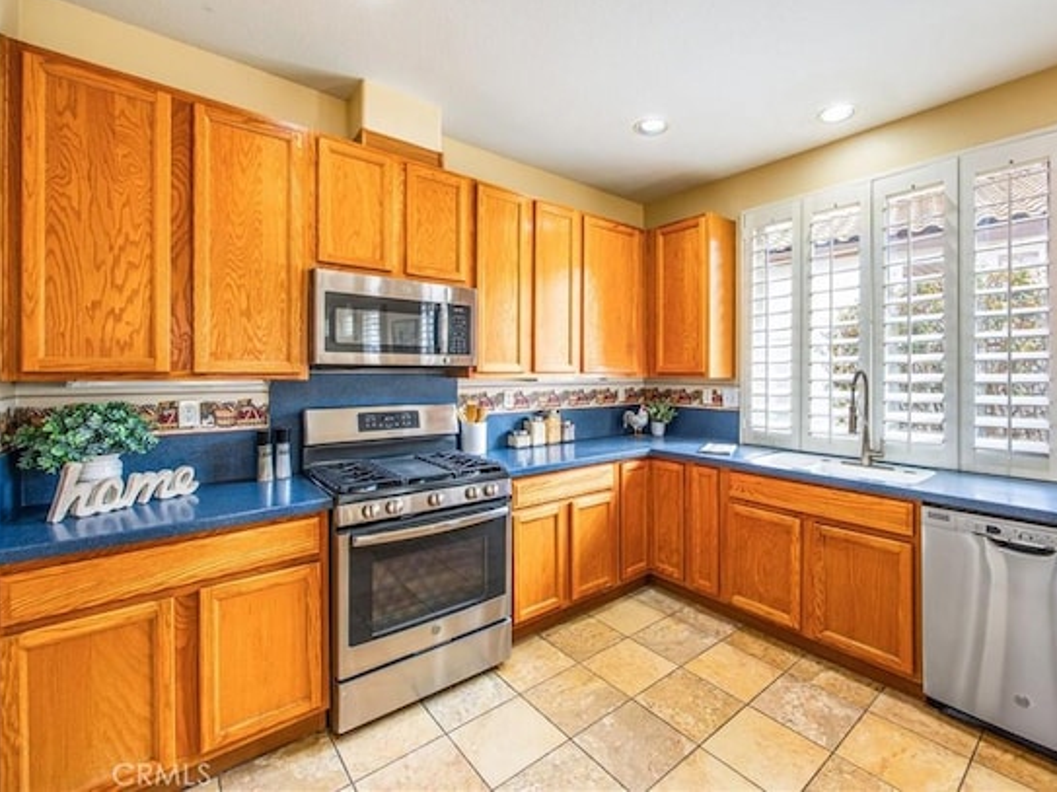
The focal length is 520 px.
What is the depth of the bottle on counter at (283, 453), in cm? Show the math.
Opposite edges: (280, 427), (283, 479)
Physical span ≈ 22.4 cm
Span in pixels = √((283 - 280)² + (479 - 427)²) = 52 px
Distance from the camera = focal length · physical span / span in pixels = 520 · 22.4 / 52 = 224.0 cm
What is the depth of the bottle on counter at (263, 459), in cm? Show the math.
Opposite edges: (265, 431), (265, 482)
Physical span ≈ 21.4 cm
Span in pixels = 482 - 431 = 51 px
Distance from the camera = focal length · physical span / span in pixels = 520 · 21.4 / 51 = 218.2 cm
